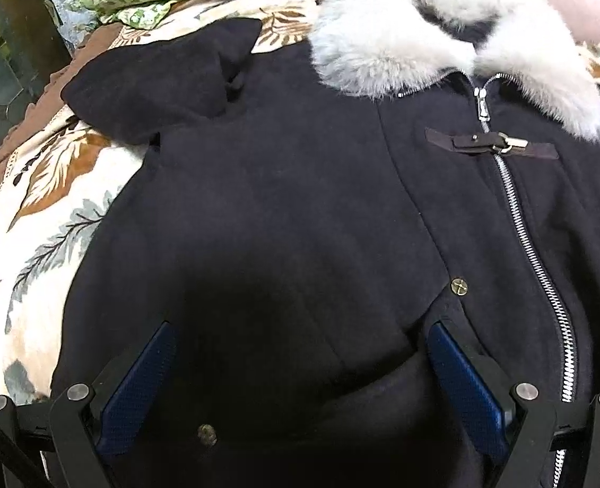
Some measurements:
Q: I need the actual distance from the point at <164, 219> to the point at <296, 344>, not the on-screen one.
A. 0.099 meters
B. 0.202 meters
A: A
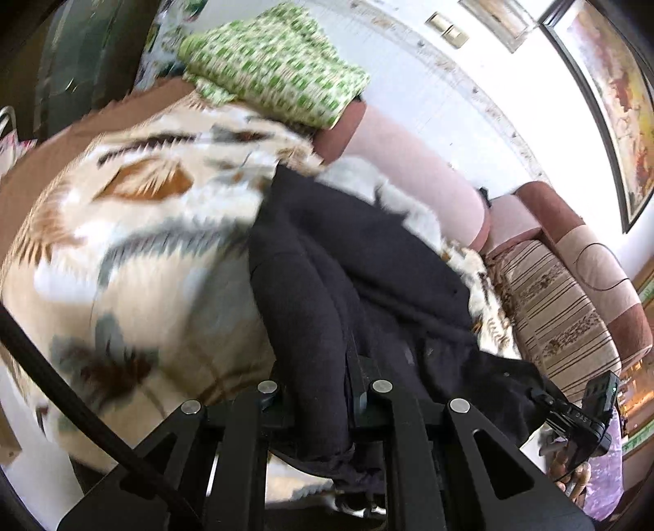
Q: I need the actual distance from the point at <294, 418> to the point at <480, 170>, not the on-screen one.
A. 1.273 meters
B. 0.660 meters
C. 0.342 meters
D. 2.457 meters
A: A
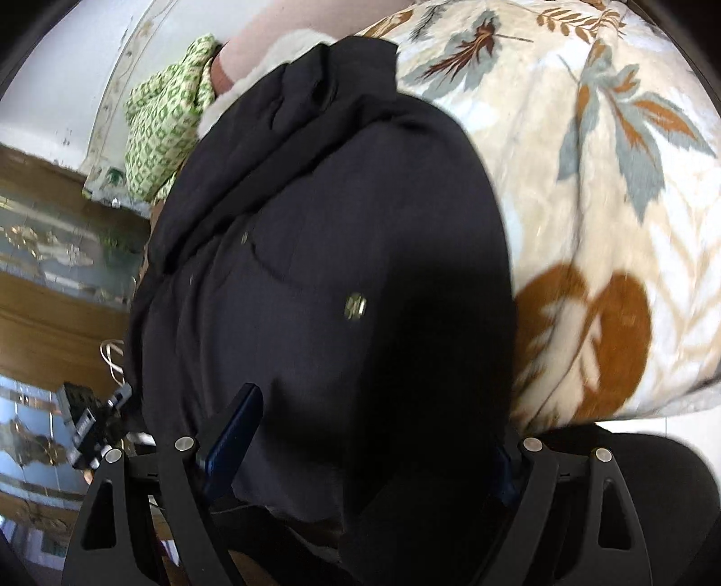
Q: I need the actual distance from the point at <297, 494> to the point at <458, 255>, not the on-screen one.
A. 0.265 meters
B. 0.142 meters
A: B
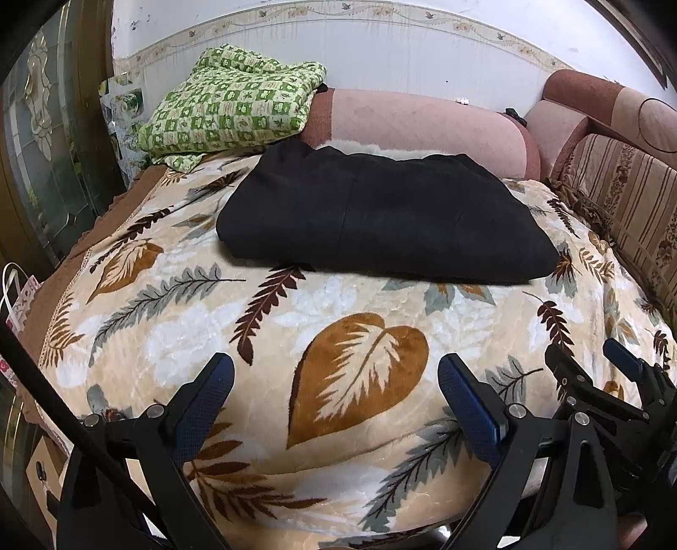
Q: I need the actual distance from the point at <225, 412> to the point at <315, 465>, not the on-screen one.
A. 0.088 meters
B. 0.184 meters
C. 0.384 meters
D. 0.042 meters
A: A
